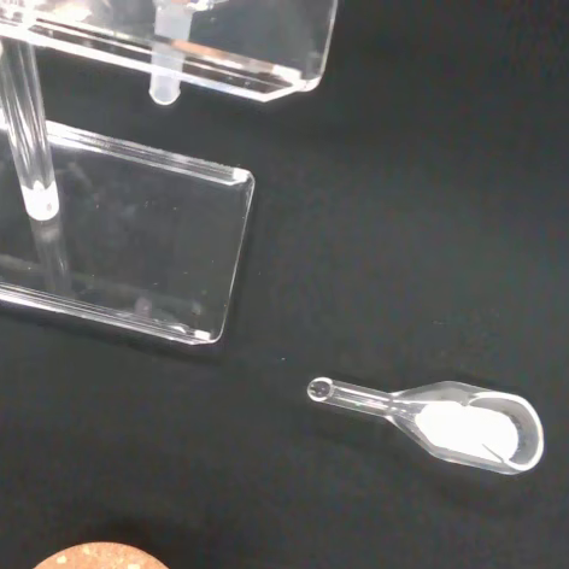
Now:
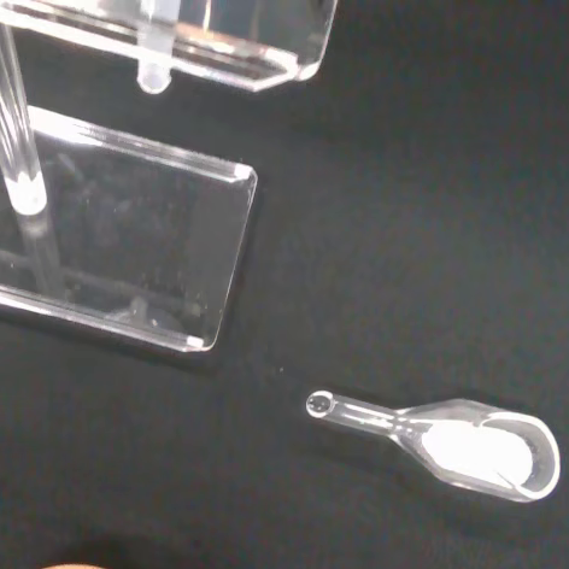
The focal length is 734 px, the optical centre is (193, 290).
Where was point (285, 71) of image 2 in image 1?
[290, 85]
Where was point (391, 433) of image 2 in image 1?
[386, 414]
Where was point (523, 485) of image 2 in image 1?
[511, 459]
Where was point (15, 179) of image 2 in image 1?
[30, 186]
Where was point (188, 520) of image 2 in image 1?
[201, 500]
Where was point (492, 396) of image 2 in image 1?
[478, 377]
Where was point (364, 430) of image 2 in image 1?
[361, 412]
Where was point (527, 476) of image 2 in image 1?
[514, 451]
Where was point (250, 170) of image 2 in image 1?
[247, 173]
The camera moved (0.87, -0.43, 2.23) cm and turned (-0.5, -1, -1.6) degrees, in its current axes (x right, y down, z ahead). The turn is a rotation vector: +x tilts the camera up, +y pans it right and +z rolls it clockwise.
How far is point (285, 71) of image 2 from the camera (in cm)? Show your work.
Match in image 1: (290, 85)
Lens distortion: small
Without the rotation = (290, 85) rotated by (0.5, 1, 1.6) degrees = (309, 81)
Parallax in x = 309 - 285 = 24 px
Pixels from centre = 309 - 193 = 116 px
Depth = (focal length * move right - pixels from centre * move ahead) / parallax = (734 * 0.87 - 116 * 2.23) / 24 = (638.58 - 258.68) / 24 = 379.9 / 24 = 15.8 cm
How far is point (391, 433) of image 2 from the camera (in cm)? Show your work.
Match in image 1: (386, 414)
Lens distortion: small
Without the rotation = (386, 414) rotated by (0.5, 1, 1.6) degrees = (396, 414)
Parallax in y = 414 - 433 = -19 px
Pixels from centre = 414 - 290 = 124 px
Depth = (focal length * move down - pixels from centre * move ahead) / parallax = (734 * (-0.43) - 124 * 2.23) / (-19) = (-315.62 - 276.52) / (-19) = -592.14 / (-19) = 31.2 cm
